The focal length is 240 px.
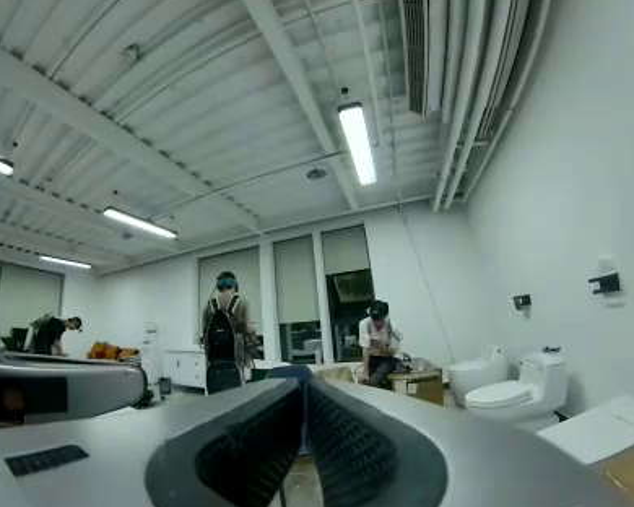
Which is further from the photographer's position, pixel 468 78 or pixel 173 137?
pixel 173 137

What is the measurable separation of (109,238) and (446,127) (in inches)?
229.64

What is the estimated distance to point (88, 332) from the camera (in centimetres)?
472.3

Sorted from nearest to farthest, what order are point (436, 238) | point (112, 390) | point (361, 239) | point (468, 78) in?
point (112, 390) < point (468, 78) < point (436, 238) < point (361, 239)

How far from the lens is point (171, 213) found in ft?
11.84

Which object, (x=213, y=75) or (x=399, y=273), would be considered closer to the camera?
(x=213, y=75)

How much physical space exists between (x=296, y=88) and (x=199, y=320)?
4.29 meters

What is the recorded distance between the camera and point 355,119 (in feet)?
5.99

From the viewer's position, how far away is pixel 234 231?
440.7 cm

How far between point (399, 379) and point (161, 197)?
3729 millimetres

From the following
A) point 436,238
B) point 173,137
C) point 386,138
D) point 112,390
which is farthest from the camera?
point 436,238

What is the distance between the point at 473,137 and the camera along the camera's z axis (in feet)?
6.60

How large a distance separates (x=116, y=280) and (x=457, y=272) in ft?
24.58

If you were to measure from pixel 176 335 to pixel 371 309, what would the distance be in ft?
13.43

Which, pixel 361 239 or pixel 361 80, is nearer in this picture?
pixel 361 80

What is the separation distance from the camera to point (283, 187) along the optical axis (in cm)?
338.9

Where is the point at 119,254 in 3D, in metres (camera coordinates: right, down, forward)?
(-4.718, 0.000, 4.925)

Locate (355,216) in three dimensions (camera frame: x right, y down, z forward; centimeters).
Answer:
(63.5, -60.5, 404.5)

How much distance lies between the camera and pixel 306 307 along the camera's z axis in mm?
4084

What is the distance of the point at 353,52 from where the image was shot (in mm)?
1573

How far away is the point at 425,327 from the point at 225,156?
341.8 centimetres

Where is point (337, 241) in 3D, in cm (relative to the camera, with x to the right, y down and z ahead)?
(34.8, -20.7, 418.5)

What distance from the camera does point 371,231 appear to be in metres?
3.90
